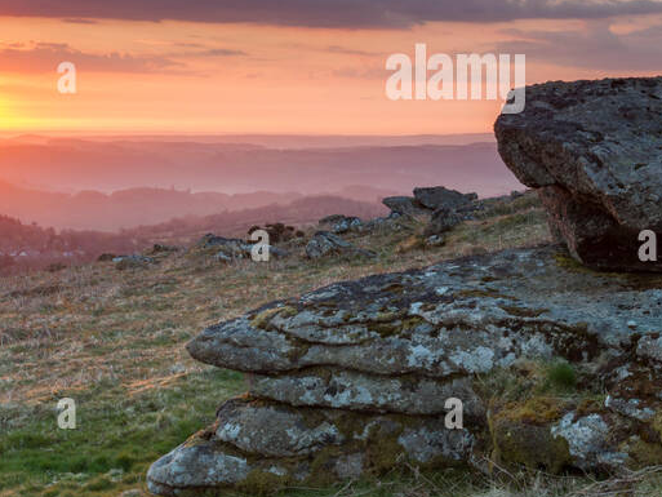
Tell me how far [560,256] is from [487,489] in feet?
16.7

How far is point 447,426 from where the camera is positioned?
1114 cm

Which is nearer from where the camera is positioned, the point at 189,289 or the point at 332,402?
the point at 332,402

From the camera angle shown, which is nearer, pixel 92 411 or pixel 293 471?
pixel 293 471

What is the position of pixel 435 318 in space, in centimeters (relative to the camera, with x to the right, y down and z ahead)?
(152, 97, 1200)

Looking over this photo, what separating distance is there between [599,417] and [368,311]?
3755mm

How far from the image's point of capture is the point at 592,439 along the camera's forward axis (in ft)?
32.5

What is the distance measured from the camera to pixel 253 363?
12.4 m

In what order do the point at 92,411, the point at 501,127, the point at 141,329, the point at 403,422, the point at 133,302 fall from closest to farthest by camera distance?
the point at 403,422
the point at 501,127
the point at 92,411
the point at 141,329
the point at 133,302

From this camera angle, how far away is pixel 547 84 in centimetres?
1387

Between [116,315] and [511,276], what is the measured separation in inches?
715

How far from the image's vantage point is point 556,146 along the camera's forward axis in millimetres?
12658

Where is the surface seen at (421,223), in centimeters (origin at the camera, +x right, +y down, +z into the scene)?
(469, -128, 4254)

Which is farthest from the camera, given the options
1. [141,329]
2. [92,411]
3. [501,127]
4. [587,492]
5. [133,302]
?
[133,302]

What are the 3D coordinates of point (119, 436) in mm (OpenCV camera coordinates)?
(-3360, 3012, 14978)

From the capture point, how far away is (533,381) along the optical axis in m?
10.9

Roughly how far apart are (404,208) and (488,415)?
120ft

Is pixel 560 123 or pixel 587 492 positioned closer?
pixel 587 492

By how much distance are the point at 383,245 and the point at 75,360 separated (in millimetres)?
18821

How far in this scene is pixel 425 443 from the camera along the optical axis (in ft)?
36.6

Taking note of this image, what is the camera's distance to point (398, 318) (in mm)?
12194

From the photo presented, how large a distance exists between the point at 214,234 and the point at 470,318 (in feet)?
117

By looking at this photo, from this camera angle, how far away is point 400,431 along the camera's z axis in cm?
1132
